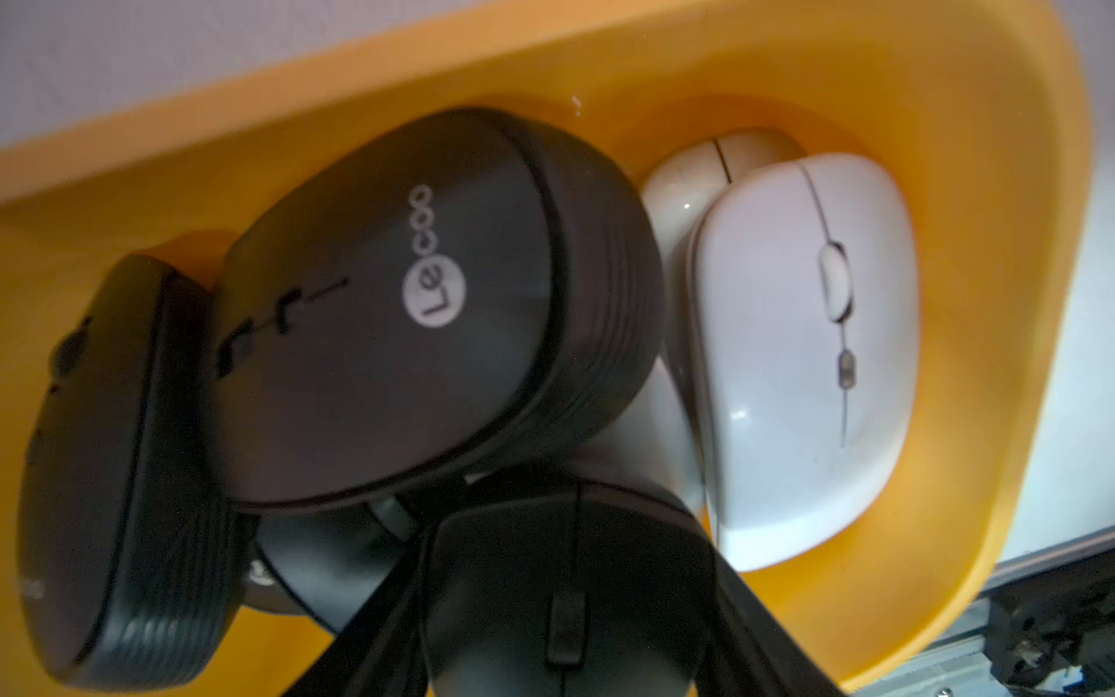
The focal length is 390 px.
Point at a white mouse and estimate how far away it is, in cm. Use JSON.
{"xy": [803, 265], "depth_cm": 8.9}
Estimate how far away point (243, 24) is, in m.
0.098
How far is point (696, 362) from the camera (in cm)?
9.7
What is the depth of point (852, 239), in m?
0.088
